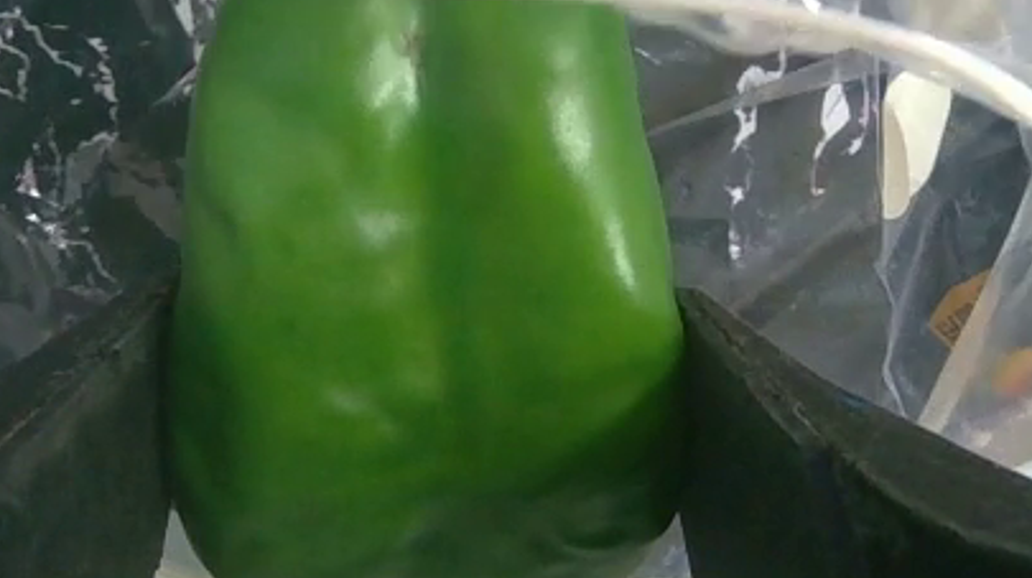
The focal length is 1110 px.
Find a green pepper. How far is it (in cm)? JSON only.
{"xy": [426, 431], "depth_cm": 11.7}
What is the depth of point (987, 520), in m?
0.071
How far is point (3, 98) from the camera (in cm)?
17.9
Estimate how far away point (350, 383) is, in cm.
11.5
